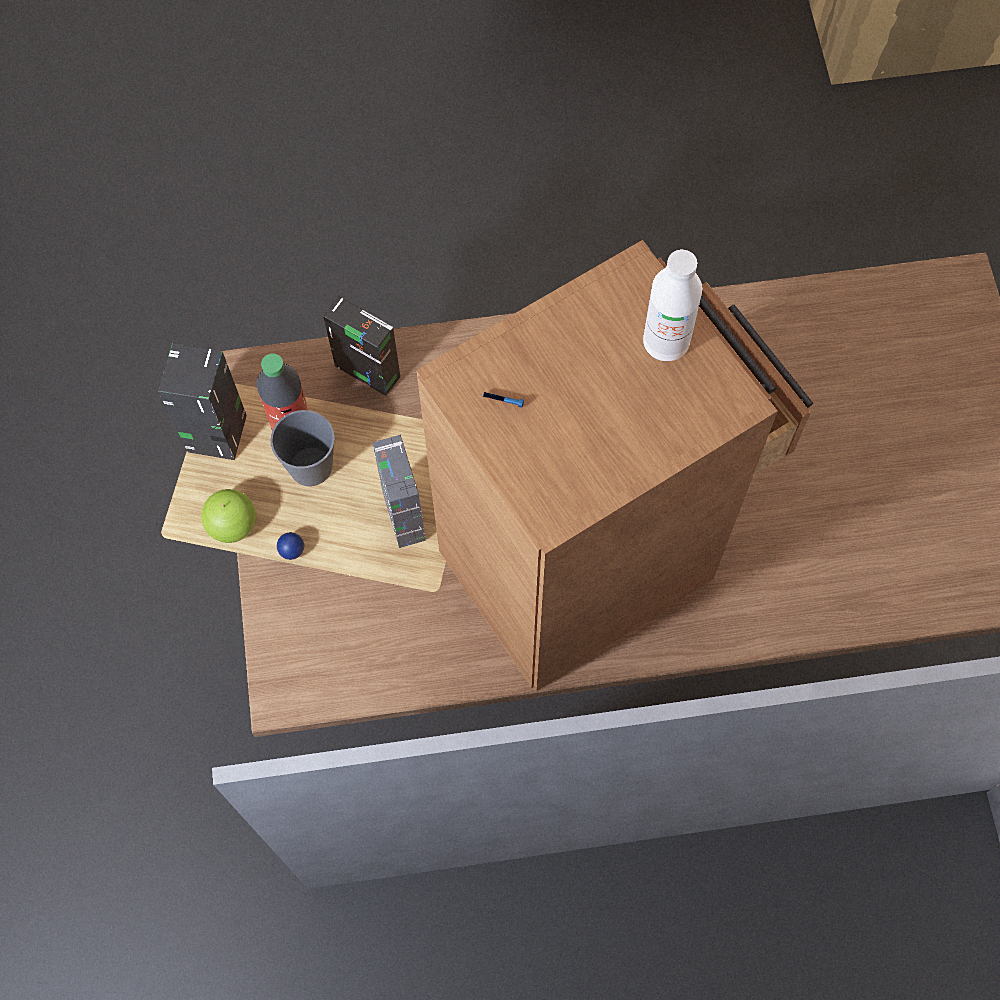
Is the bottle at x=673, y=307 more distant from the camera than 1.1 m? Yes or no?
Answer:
Yes
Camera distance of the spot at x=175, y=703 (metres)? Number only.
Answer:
2.8
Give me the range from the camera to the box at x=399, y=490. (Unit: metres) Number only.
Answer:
2.1
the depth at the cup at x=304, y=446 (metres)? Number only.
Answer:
2.3
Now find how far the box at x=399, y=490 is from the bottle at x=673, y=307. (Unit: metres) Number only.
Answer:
0.6
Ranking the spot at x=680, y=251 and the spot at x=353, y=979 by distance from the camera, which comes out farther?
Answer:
spot at x=353, y=979
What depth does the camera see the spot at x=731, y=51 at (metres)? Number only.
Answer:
3.3
